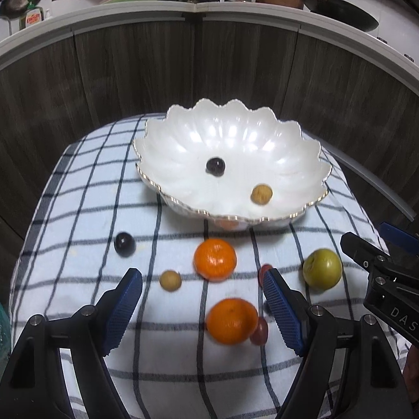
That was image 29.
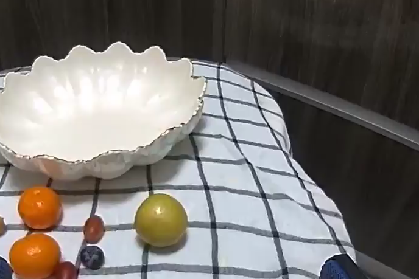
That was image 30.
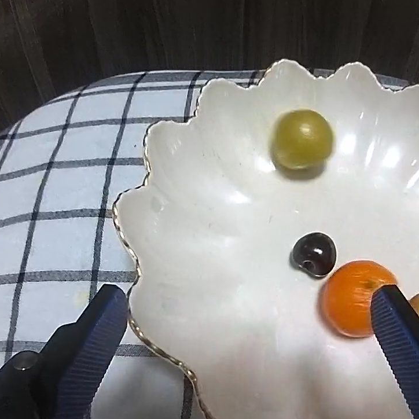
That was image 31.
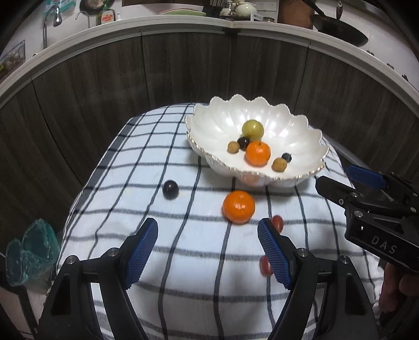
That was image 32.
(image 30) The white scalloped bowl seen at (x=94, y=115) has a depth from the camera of 0.519 meters.
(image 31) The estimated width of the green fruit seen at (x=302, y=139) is 0.046 meters.
